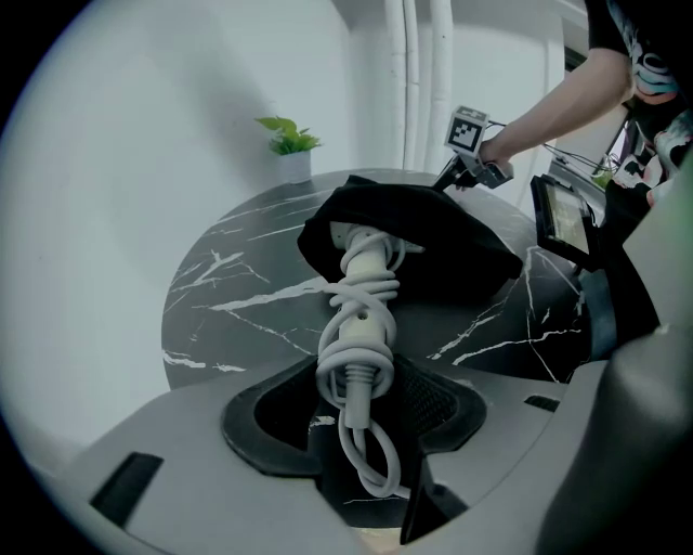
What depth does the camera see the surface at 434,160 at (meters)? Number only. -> 0.591
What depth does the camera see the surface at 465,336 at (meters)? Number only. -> 0.116
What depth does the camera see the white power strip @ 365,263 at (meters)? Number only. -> 0.104
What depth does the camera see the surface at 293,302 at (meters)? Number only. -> 0.156
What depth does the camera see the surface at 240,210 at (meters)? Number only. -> 0.376
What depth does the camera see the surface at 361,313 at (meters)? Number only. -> 0.095
